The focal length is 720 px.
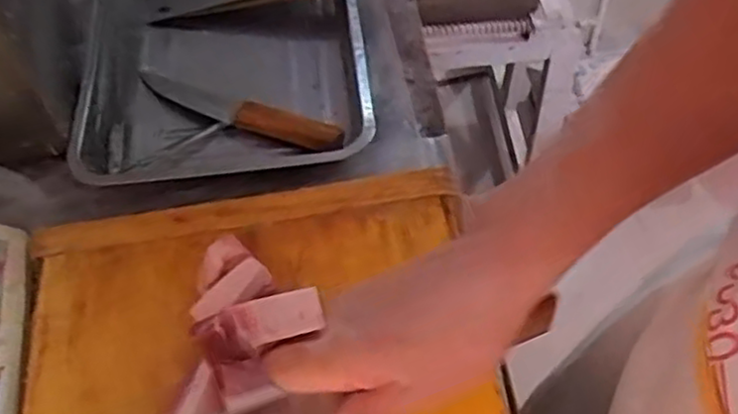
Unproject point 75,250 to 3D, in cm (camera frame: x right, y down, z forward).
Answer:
(-24.9, 3.7, 61.1)

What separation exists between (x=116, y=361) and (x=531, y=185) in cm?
35.8

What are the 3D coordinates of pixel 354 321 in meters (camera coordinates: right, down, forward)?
(-0.007, 0.059, 0.372)

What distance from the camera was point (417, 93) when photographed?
765 mm

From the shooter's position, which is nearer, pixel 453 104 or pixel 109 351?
pixel 109 351

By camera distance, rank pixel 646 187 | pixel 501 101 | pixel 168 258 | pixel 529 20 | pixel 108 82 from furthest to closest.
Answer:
1. pixel 501 101
2. pixel 529 20
3. pixel 108 82
4. pixel 168 258
5. pixel 646 187

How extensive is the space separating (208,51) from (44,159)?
217mm

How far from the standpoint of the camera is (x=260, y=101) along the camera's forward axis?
0.734 metres

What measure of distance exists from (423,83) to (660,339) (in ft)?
1.214

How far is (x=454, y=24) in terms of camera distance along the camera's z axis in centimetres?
121.5

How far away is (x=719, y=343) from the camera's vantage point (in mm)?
366

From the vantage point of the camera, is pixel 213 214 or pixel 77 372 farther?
pixel 213 214

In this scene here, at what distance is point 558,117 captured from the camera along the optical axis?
4.530 feet

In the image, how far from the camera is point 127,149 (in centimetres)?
71.7

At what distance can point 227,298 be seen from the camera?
544 millimetres

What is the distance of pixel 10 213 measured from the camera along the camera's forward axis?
0.645 m

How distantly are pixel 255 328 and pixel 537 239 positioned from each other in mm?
233

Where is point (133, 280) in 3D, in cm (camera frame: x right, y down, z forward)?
(-19.5, 6.1, 59.5)

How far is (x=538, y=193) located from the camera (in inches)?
14.18

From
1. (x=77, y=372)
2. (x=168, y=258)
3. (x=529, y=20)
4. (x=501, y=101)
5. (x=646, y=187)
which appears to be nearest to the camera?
(x=646, y=187)

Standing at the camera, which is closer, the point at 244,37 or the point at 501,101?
the point at 244,37

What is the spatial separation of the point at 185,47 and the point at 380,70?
224 mm

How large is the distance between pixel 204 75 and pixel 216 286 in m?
0.297
